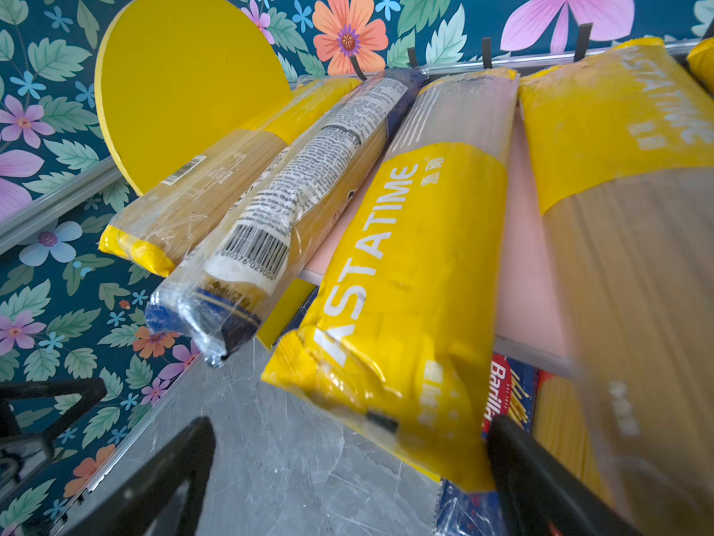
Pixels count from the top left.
[request] The spot at pixel [139, 77] vs the navy bag @ [281, 208]: is the first one nearer the camera?
[reply] nope
[request] camera to the spot at pixel [71, 179] longer than camera to the spot at pixel [259, 247]?
[reply] yep
[request] Could you tell me how far apart the spot at pixel [223, 456] and the spot at pixel [259, 247] really are (centimeters)?
[reply] 52.9 centimetres
[request] From the camera, how far is the spot at pixel [264, 68] (centimeters)?
[reply] 30.9 centimetres
[request] Which object lies further away from the lens, the spot at pixel [64, 174] or the spot at pixel [229, 36]?
[reply] the spot at pixel [64, 174]
[request] How far is the spot at pixel [223, 456] from where the picture was taken (centimeters)?
[reply] 53.0 centimetres
[request] Could you tell me how far apart the navy bag @ [281, 208] and the spot at pixel [64, 174] really are (centimeters)?
[reply] 54.1 centimetres
